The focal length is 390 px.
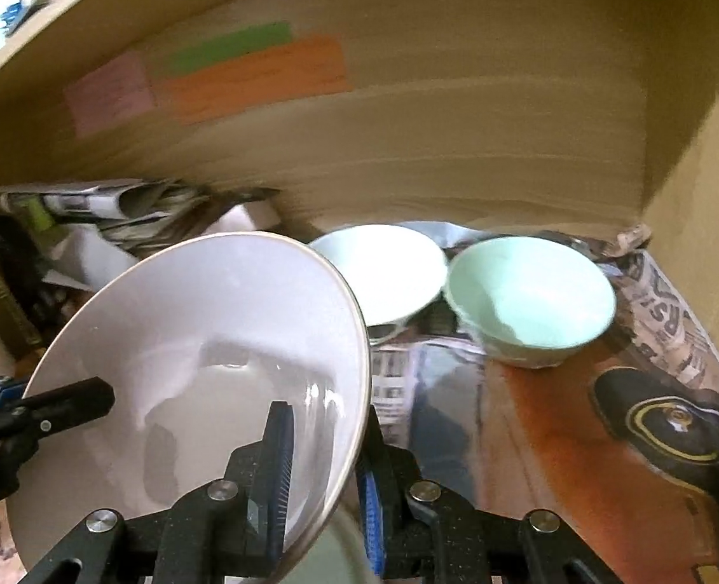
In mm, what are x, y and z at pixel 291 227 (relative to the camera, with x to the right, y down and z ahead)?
(-81, -78, 467)

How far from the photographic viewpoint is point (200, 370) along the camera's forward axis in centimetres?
16.3

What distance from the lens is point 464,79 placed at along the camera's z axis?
33.4cm

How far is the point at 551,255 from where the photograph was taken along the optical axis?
33.8 centimetres

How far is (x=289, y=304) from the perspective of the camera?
144mm

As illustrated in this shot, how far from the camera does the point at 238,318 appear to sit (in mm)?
159

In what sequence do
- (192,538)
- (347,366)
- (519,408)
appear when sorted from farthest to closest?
(519,408) → (347,366) → (192,538)

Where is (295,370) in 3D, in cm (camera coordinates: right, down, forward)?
(-2.4, 3.0, 14.5)

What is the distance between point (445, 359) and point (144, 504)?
24.9 centimetres

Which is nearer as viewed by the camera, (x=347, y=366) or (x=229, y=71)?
(x=347, y=366)

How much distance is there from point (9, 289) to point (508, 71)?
1.788ft

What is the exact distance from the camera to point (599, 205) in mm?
373

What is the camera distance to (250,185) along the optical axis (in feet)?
1.453

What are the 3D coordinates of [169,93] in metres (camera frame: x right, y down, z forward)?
(-0.216, -0.241, 0.381)

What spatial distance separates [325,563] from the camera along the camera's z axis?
179 mm

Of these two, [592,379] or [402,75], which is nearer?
[592,379]

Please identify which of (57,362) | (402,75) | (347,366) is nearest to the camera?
(347,366)

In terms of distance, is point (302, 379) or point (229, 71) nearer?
point (302, 379)

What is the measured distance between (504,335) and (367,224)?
20.6 centimetres

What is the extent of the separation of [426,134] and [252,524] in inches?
15.15

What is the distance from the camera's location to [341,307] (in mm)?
120

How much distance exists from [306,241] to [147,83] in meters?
0.286

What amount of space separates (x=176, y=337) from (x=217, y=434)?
5.0 centimetres
